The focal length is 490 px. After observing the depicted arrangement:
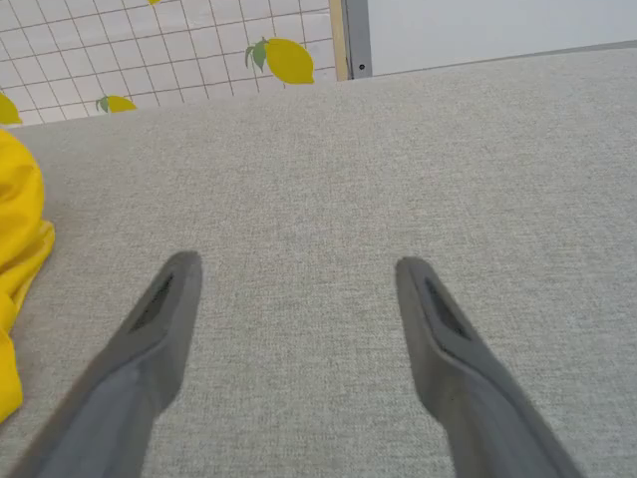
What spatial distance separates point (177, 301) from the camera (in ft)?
0.290

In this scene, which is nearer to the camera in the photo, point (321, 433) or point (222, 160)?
point (321, 433)

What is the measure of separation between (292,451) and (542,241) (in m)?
0.134

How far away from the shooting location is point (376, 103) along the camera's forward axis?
344mm

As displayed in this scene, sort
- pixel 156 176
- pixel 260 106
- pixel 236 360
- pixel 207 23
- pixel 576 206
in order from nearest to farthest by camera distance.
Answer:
pixel 236 360
pixel 576 206
pixel 156 176
pixel 260 106
pixel 207 23

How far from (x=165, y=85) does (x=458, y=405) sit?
36.26 inches

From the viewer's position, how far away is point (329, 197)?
25.4cm

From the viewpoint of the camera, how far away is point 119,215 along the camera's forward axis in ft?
0.864

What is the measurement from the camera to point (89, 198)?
0.924 feet

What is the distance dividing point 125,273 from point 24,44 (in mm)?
835

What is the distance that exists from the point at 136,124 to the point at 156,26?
546 millimetres

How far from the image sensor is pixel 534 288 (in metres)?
0.195

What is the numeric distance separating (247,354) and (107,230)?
120mm

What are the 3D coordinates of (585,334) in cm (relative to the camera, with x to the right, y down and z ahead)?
(9.2, 3.3, 17.7)

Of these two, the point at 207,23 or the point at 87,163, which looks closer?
the point at 87,163

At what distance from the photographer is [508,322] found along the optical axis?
0.184m

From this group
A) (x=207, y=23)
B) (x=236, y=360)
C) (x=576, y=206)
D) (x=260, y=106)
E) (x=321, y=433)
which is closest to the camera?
(x=321, y=433)

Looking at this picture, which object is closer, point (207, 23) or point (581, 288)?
point (581, 288)

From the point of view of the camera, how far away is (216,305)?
0.672 ft

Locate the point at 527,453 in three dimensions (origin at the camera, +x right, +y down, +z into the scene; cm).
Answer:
(2.8, 2.9, 6.9)

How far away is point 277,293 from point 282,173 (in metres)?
0.094

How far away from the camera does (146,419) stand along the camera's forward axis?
7.4 cm

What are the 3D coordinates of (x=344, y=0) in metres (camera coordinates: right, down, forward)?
(0.051, -0.459, 0.935)
